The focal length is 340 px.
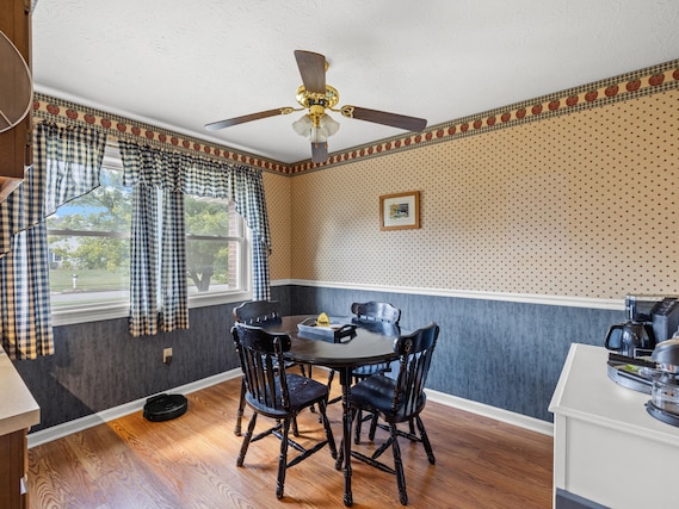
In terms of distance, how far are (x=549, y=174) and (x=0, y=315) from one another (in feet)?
12.7

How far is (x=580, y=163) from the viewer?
238 cm

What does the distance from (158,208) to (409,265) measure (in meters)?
2.34

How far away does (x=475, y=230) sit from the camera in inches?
113

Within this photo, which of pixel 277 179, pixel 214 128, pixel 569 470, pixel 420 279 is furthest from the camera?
pixel 277 179

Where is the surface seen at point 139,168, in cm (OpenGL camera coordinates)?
(-166, 72, -287)

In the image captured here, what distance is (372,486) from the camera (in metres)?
1.97

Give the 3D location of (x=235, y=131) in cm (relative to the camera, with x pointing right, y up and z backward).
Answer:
(-98, 116, -324)

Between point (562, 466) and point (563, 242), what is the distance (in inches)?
71.6

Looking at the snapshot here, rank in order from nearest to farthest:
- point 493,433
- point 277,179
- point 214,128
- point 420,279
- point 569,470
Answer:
point 569,470 < point 214,128 < point 493,433 < point 420,279 < point 277,179

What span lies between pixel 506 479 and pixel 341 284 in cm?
227

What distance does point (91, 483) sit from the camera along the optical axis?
6.62 ft

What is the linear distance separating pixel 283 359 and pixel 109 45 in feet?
6.45

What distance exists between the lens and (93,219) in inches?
109

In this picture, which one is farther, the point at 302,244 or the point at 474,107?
the point at 302,244

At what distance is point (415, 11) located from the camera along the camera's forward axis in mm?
1632

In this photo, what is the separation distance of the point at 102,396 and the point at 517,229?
350 cm

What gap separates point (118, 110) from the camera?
2.75m

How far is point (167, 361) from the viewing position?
10.2 feet

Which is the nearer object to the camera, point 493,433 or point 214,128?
point 214,128

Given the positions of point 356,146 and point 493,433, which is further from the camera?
point 356,146

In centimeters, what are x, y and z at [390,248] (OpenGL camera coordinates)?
(51, 6, -340)

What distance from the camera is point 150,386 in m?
3.01
